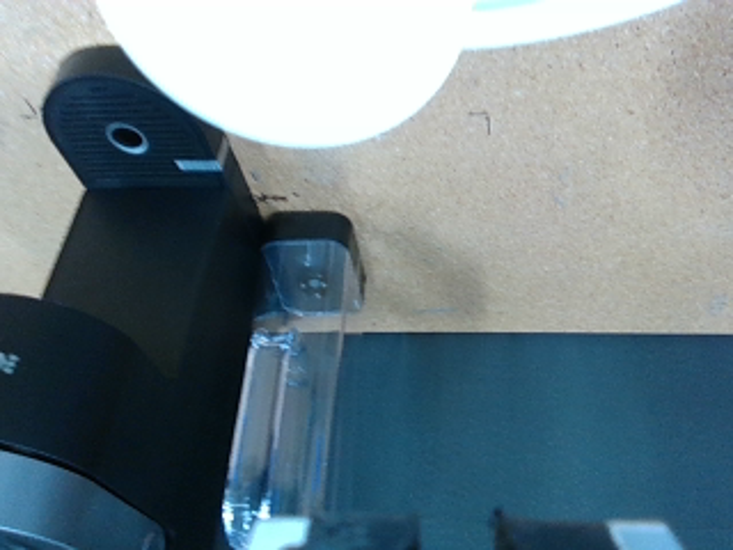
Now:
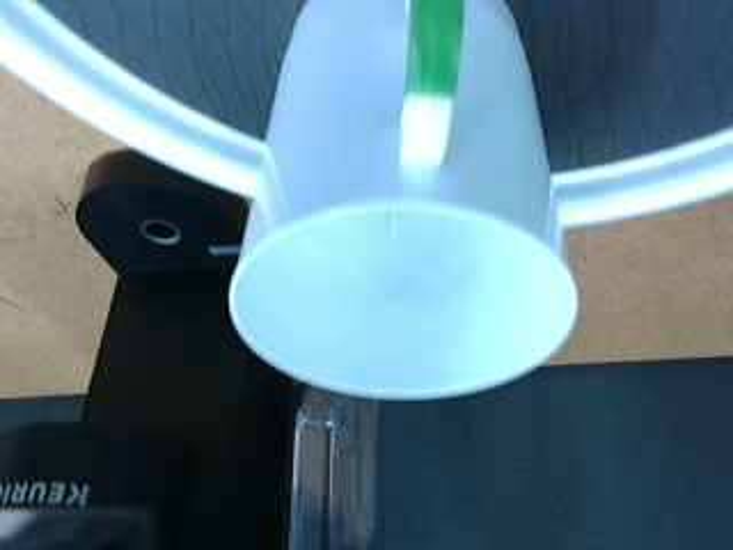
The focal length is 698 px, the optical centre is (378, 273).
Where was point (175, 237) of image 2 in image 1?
[141, 146]
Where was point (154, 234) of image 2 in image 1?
[120, 142]
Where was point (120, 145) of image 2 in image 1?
[90, 41]
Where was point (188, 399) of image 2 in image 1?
[140, 309]
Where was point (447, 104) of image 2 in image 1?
out of view
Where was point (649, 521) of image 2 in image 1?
[614, 492]
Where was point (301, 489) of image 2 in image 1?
[247, 406]
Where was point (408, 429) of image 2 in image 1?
[377, 387]
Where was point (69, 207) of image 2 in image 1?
[39, 111]
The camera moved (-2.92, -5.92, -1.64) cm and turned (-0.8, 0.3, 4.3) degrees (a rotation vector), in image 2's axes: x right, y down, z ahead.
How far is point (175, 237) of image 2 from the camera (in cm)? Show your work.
In image 1: (141, 146)
Lens distortion: small
Without the rotation = (141, 146) rotated by (0.8, -0.3, -4.3) degrees = (127, 154)
Disparity in y = 154 - 237 = -83 px
Pixels from centre = 154 - 273 = -119 px
Depth = (focal length * move down - pixels from centre * move ahead) / disparity = (698 * (-5.92) - (-119) * (-1.64)) / (-83) = (-4132.16 - 195.16) / (-83) = -4327.32 / (-83) = 52.1 cm
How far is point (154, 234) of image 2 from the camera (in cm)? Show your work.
In image 1: (120, 142)
Lens distortion: small
Without the rotation = (120, 142) rotated by (0.8, -0.3, -4.3) degrees = (106, 152)
Disparity in y = 152 - 234 = -82 px
Pixels from centre = 152 - 273 = -121 px
Depth = (focal length * move down - pixels from centre * move ahead) / disparity = (698 * (-5.92) - (-121) * (-1.64)) / (-82) = (-4132.16 - 198.44) / (-82) = -4330.6 / (-82) = 52.8 cm
